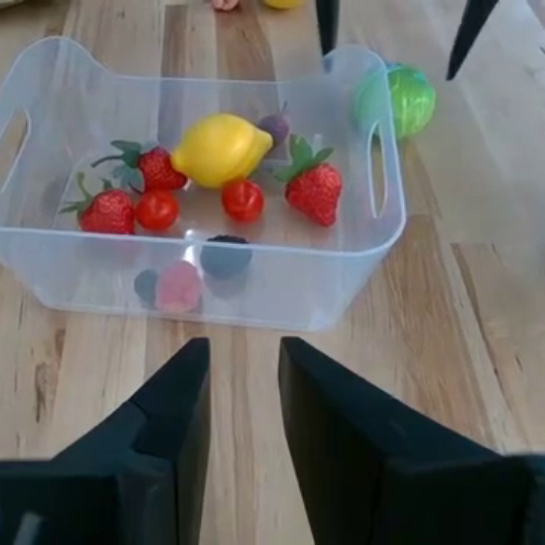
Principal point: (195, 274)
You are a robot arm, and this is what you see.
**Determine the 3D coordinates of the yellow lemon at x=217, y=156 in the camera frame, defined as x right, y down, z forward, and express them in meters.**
0.007, -0.066, 0.277

